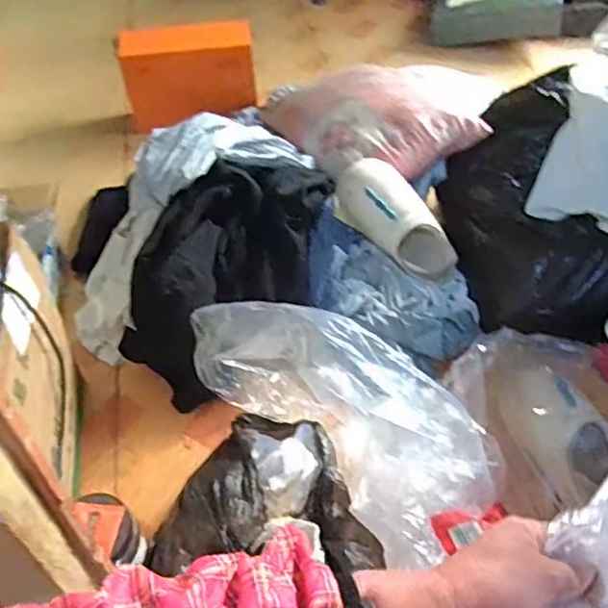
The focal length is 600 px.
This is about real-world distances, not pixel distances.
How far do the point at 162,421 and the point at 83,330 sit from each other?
25.1 cm

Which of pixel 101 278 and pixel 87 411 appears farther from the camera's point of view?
pixel 101 278

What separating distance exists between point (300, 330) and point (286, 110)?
741mm

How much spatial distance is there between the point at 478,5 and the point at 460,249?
120.9 cm

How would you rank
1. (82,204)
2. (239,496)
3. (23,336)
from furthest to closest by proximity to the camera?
(82,204)
(239,496)
(23,336)

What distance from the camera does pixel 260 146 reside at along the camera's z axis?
46.74 inches

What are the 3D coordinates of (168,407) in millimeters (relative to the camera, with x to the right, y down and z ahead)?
(-228, 175, 1018)

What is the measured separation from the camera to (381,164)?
1069 millimetres

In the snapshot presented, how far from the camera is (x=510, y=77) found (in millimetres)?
1827

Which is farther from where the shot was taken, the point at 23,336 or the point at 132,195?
the point at 132,195

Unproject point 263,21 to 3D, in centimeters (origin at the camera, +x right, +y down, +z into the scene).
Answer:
(-15.2, -104.6, 223.4)

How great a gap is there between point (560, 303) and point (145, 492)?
726mm

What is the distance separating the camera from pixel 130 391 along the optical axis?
41.15 inches

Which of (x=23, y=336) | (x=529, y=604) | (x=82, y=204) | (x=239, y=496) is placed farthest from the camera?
(x=82, y=204)

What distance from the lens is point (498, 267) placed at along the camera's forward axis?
42.70 inches

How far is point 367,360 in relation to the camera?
80.5 cm

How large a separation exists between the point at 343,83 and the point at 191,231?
0.503m

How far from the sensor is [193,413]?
1.004 m

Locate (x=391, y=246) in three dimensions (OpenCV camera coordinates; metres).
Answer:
(0.155, -0.102, 1.070)

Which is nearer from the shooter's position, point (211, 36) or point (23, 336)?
point (23, 336)

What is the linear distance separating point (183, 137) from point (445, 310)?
58.6 cm

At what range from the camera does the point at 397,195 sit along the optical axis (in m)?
1.048

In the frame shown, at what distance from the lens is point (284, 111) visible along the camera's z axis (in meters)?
1.394
